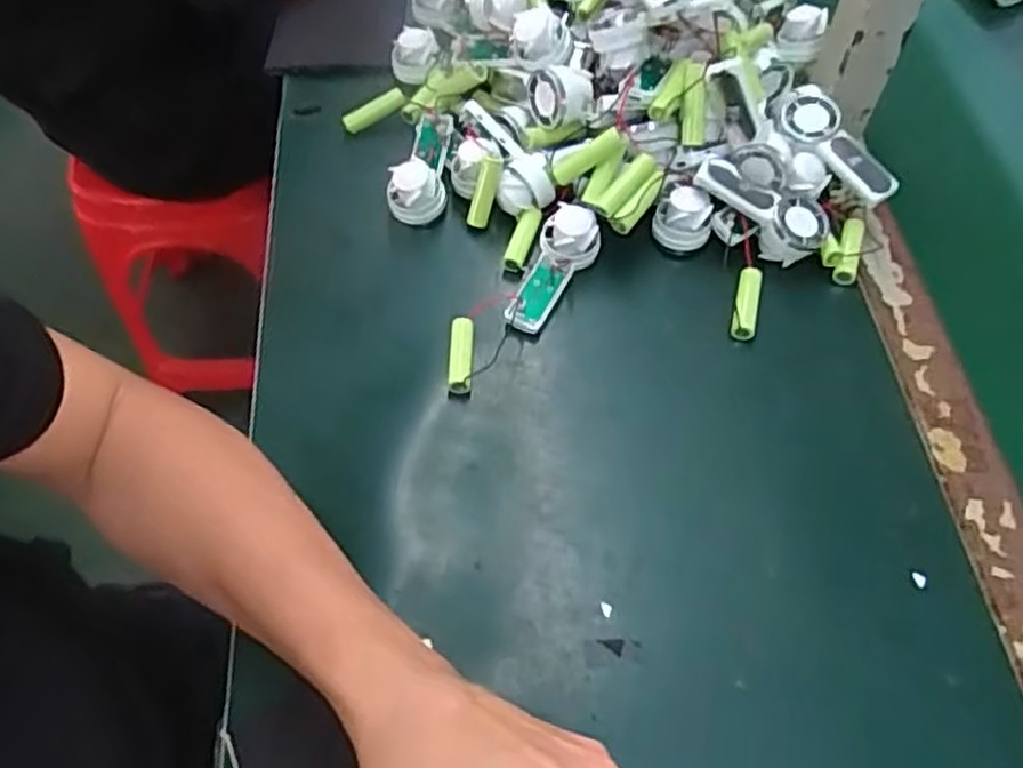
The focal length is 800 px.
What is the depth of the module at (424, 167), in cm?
59.4
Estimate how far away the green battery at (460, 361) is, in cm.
50.6
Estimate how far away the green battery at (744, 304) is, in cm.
52.3
